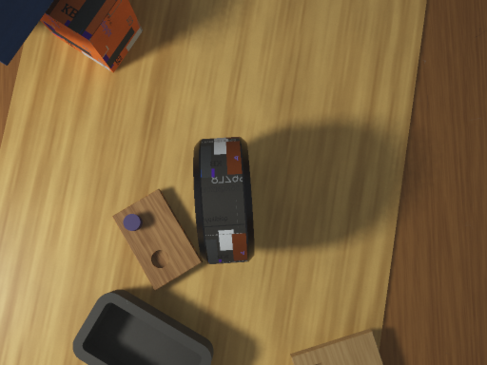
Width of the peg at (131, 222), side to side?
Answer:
12 mm.
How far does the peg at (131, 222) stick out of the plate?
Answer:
9 mm.
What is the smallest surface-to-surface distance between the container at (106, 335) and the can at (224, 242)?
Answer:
52 mm.
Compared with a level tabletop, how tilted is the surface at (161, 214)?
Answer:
0°.
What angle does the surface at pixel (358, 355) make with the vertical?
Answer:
90°.
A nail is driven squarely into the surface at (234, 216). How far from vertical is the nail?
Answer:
19°.
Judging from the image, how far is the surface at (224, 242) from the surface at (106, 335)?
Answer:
130 mm.
